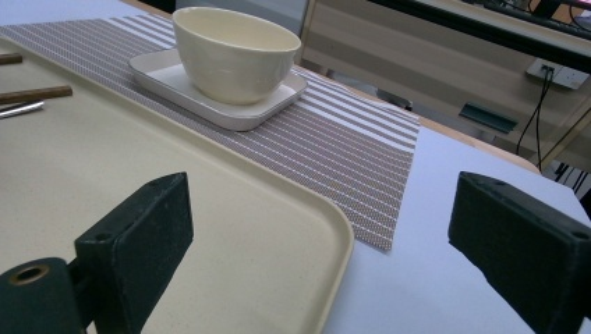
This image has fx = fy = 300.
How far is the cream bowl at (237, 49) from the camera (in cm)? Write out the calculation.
Physical size ~ 9.9 cm
Edge pixels: (177, 42), (287, 72)
Size in pixels = sqrt((287 - 177)**2 + (72 - 42)**2) = 114 px
Distance from the camera = focal length * physical size / size in pixels = 300 * 9.9 / 114 = 26.1 cm
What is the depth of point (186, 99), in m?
0.264
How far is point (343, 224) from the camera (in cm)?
19.2
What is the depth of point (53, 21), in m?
0.364
